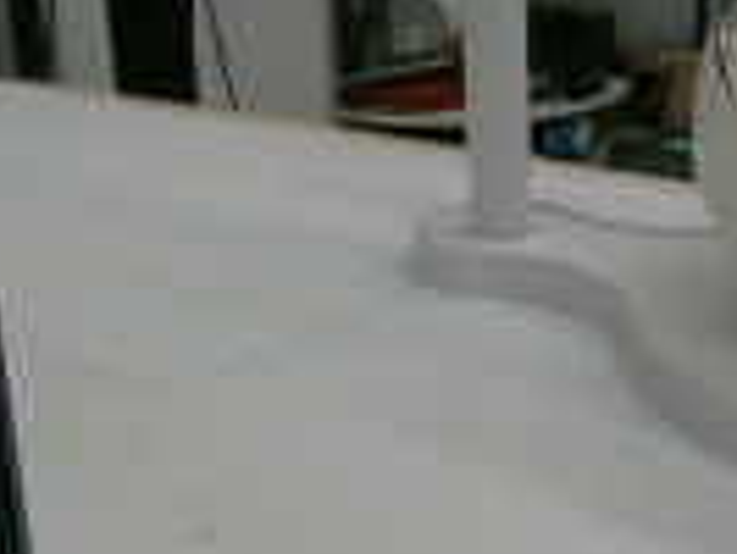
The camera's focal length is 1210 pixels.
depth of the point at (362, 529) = 9.8 in
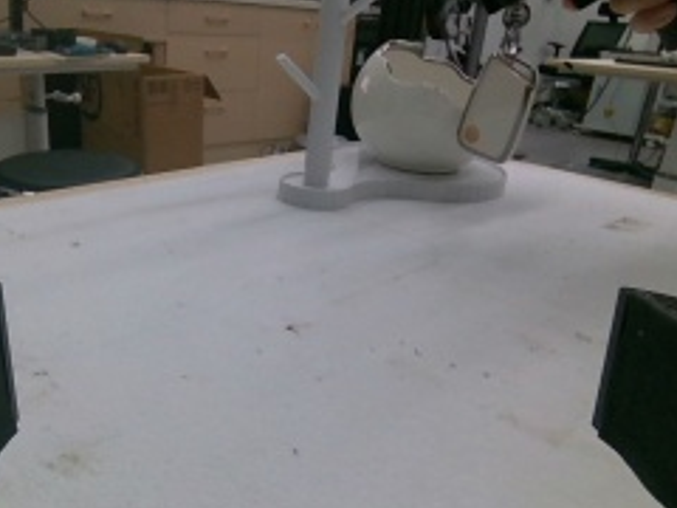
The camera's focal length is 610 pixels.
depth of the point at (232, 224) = 16.8 in
